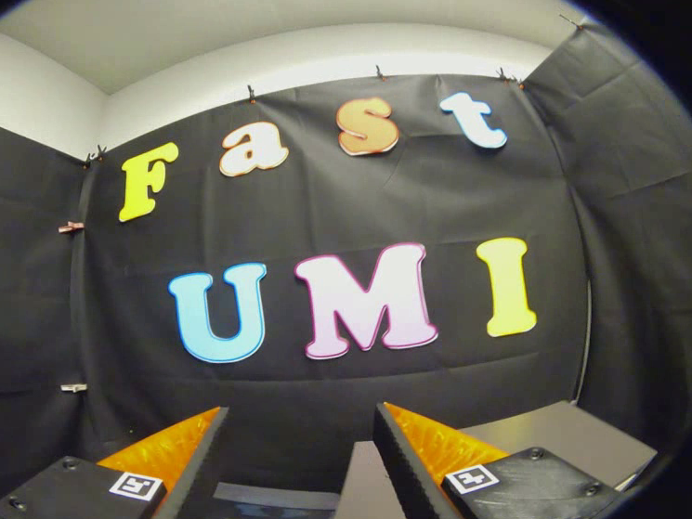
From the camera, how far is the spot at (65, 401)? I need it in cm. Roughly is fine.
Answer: 58
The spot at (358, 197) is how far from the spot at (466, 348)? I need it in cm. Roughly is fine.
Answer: 54
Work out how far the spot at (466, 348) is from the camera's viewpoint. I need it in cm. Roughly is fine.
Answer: 71
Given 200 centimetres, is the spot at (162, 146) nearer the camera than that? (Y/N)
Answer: Y
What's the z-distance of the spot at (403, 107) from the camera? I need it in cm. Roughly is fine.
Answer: 90
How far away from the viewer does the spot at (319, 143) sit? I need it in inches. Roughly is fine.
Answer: 35
